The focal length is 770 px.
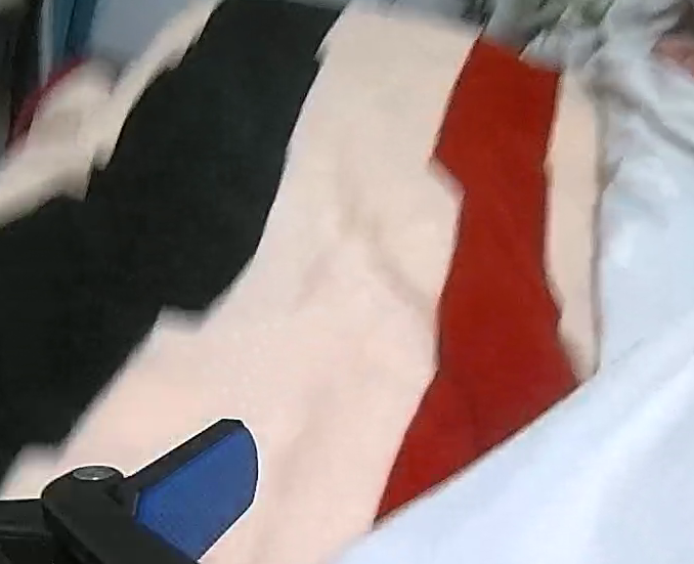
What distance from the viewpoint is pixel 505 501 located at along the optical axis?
0.27 m

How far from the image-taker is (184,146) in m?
0.36

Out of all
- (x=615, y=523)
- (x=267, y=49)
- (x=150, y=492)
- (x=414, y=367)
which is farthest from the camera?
(x=267, y=49)

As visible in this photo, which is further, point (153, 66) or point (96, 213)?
point (153, 66)

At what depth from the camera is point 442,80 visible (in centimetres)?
54.3

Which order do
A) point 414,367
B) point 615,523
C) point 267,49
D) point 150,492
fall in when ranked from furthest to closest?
point 267,49 > point 414,367 > point 615,523 > point 150,492

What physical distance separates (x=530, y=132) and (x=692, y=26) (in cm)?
85.6

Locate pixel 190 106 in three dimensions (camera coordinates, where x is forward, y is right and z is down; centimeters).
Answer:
(39.0, -8.4, -9.0)

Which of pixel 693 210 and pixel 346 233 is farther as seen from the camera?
pixel 693 210

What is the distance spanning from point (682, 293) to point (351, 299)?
0.705 ft

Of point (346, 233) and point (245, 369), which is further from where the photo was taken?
point (346, 233)

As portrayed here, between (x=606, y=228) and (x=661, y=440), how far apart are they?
18.6 cm

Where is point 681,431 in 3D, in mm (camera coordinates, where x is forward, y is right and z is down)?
(330, 155, 72)

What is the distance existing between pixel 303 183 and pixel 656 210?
10.16 inches

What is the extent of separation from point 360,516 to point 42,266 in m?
0.14

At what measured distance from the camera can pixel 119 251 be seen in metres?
0.29

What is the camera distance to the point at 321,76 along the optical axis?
18.88 inches

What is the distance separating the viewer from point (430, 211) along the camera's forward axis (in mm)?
415

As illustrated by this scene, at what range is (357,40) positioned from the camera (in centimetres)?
54.2

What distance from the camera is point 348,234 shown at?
1.234 ft

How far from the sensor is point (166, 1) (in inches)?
72.66

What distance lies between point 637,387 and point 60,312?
0.26m

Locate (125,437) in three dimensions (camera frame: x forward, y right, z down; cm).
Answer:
(24.3, -7.5, 5.1)
